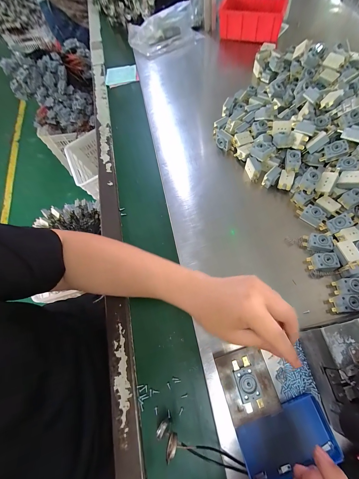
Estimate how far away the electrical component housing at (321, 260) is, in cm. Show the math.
Edge pixels: (306, 261), (339, 260)
True span ≈ 5.6 cm
Span in the image = √((339 - 306)² + (261 - 260)²) = 33 px
Focal length ≈ 200 px
Depth = focal length × true span / span in the image = 200 × 5.6 / 33 = 33.9 cm
